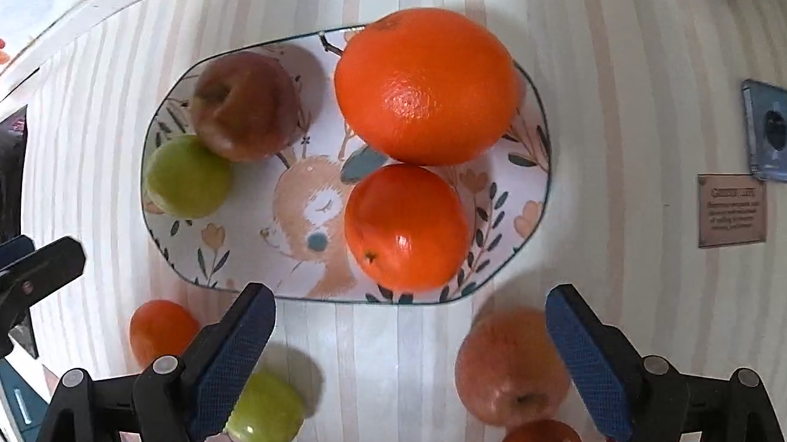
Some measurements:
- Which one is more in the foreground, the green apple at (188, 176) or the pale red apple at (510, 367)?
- The pale red apple.
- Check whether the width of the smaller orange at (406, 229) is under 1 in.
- No.
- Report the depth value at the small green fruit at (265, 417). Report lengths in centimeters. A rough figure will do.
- About 18 cm.
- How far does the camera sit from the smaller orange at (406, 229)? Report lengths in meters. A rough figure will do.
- About 0.15 m.
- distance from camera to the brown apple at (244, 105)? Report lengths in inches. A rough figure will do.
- About 7 in.
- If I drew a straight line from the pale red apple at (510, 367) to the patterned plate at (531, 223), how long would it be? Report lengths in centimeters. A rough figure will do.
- About 7 cm.
